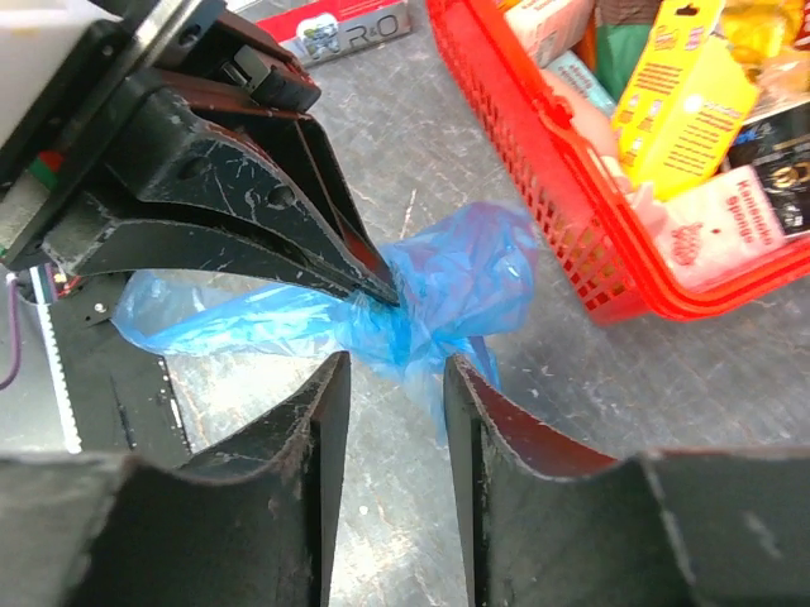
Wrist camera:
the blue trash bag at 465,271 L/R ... right
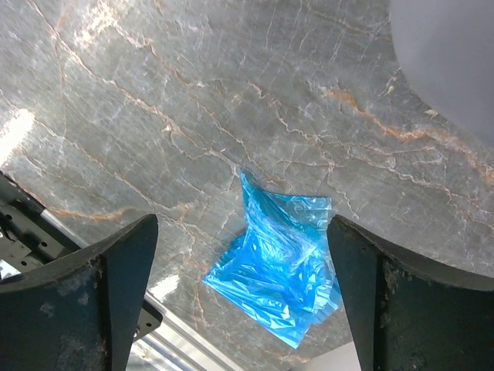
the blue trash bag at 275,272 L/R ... right
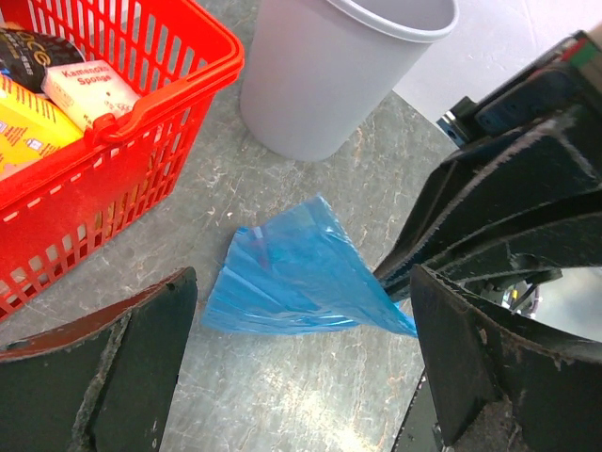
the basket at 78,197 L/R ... left
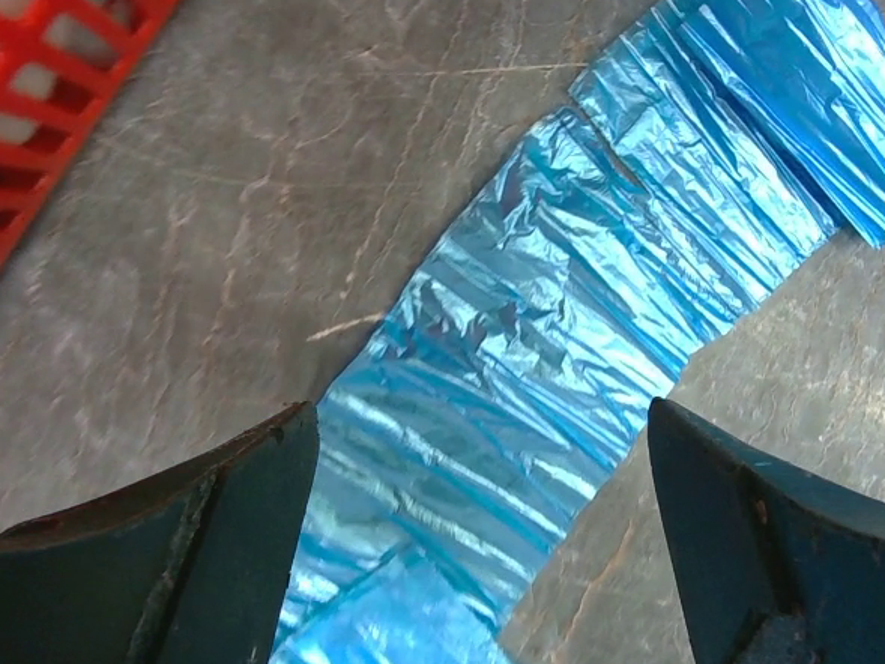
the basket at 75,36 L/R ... left
